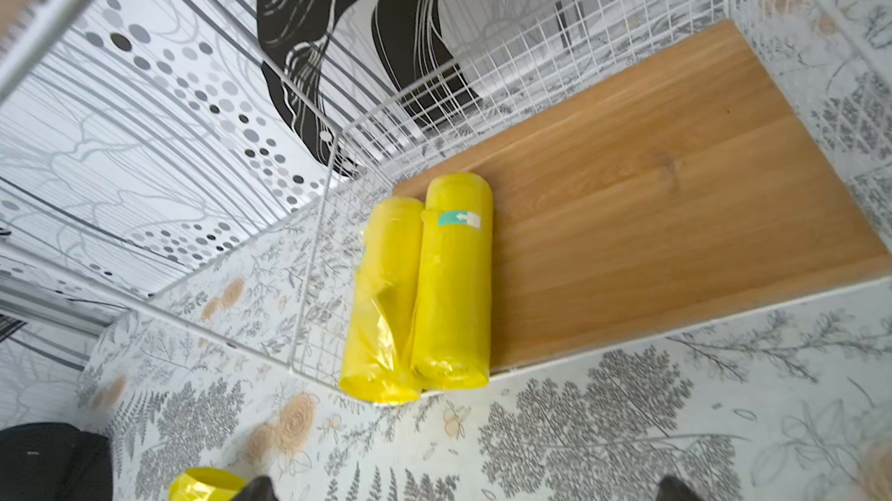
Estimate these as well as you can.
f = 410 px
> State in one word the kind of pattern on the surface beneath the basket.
Floral
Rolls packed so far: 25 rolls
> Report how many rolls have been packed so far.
So far, 25 rolls have been packed.
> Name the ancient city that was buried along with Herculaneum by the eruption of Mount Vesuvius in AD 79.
Pompeii
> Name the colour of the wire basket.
The wire basket is white.
> How far is the spot at (679, 201) from my fingertips?
20.7cm
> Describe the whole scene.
A white wire basket sits on a surface with a floral and leaf pattern, holding two yellow plastic rolls next to a flat wooden board. Another yellow object is partly visible near the bottom edge, and black, white and grey patterned material is seen at the upper left.
